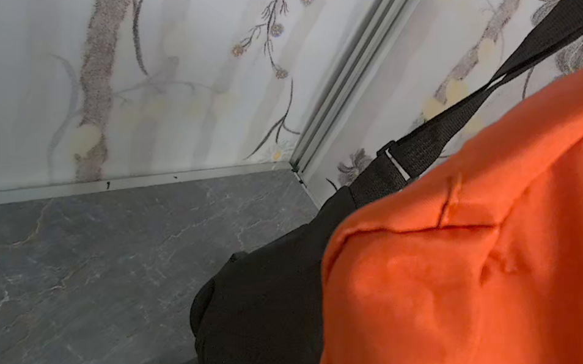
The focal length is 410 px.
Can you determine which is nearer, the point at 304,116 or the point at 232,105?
the point at 232,105

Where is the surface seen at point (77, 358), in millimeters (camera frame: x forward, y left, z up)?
(452, 207, -168)

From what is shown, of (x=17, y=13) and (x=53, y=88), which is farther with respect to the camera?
(x=53, y=88)

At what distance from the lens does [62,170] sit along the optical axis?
0.597 m

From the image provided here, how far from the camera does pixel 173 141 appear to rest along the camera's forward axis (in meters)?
0.665

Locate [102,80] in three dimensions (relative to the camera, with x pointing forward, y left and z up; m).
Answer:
(0.543, 0.212, 0.109)

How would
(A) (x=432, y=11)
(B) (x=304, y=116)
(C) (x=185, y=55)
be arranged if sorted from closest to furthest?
(C) (x=185, y=55) → (A) (x=432, y=11) → (B) (x=304, y=116)

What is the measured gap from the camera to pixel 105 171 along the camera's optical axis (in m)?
0.633

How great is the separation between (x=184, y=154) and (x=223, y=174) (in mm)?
66

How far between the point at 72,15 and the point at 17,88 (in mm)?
95

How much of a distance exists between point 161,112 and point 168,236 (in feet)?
0.523

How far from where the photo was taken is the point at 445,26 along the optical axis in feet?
1.990

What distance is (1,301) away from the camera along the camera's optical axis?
46.2cm

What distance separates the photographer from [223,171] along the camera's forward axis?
72.7 centimetres

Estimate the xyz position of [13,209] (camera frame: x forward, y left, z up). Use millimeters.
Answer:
(531, 301, -31)

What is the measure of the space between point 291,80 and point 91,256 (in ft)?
1.244

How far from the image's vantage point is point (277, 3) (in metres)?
0.593

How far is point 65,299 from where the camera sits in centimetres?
48.7

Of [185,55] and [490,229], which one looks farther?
[185,55]

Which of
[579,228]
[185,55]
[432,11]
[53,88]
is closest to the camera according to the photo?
[579,228]

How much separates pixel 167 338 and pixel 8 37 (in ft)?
1.068

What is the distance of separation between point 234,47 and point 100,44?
163 mm

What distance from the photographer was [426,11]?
0.626m
